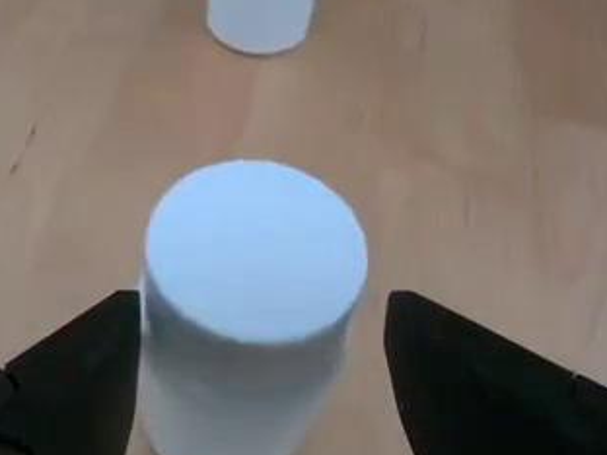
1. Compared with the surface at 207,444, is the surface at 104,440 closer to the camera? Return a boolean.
True
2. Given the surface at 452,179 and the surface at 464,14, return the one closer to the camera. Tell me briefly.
Going with the surface at 452,179.
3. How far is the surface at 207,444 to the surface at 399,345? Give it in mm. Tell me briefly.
About 46 millimetres, straight-line.
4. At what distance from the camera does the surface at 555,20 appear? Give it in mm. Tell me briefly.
Roughly 282 millimetres from the viewpoint.
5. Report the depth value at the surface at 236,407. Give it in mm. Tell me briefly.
It's 108 millimetres away.
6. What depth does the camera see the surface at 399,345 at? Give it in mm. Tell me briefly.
I'd say 101 millimetres.
